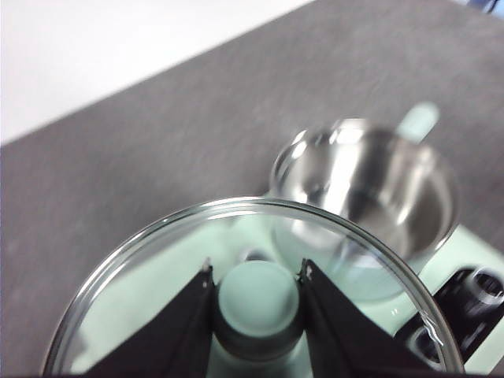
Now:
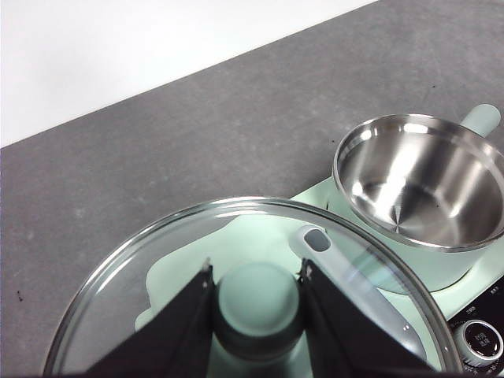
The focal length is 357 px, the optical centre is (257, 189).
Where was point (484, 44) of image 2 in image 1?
[421, 38]
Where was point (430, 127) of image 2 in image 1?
[368, 135]
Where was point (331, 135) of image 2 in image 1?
[277, 142]
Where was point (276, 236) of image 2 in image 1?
hidden
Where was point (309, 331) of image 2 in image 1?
on the gripper
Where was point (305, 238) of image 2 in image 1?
hidden
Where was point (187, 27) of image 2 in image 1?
[116, 36]
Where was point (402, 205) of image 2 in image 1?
[349, 211]
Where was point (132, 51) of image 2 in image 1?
[57, 66]
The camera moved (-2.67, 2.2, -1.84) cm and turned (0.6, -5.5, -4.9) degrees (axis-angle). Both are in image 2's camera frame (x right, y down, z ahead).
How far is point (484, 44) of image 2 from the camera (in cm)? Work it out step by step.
Match in image 1: (421, 38)
Lens distortion: small
With the camera's turn undone = (421, 38) rotated by (-0.6, 5.5, 4.9) degrees = (477, 51)
Disparity in x = 477 - 484 = -7 px, too small to triangulate
Estimated depth: about 69.5 cm
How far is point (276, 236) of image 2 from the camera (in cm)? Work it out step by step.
Match in image 1: hidden, so can't triangulate
Estimated depth: about 19.1 cm
